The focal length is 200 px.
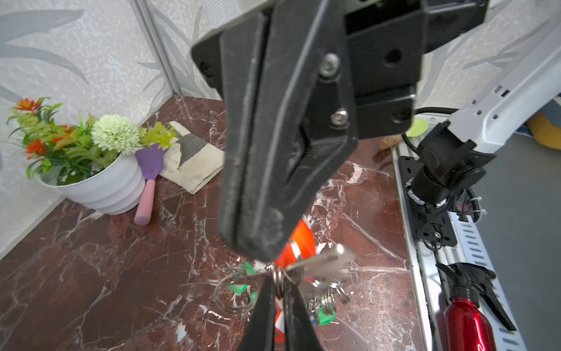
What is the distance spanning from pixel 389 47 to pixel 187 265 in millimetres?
384

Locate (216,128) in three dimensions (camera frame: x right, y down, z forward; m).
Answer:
(-0.183, -0.126, 0.572)

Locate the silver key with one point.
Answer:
[328,261]

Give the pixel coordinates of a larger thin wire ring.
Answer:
[234, 289]

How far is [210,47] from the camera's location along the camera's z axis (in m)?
0.090

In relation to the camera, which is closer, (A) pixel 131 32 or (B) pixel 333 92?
(B) pixel 333 92

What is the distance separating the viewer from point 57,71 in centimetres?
42.7

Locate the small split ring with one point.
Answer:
[278, 278]

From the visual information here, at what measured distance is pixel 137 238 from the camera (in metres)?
0.372

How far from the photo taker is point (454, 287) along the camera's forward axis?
0.953ft

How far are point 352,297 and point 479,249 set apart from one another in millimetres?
247

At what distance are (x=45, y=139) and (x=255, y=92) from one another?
39.6 cm

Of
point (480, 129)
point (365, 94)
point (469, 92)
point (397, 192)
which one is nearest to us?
point (365, 94)

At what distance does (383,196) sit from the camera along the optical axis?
419 mm

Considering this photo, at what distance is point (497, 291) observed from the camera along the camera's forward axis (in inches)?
12.08

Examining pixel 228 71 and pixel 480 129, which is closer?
pixel 228 71

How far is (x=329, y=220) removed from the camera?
15.29 inches

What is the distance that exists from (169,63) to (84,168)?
1.580 feet

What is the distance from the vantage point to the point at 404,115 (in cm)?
9.3

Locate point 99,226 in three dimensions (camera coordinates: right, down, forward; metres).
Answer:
(-0.357, 0.096, 0.389)
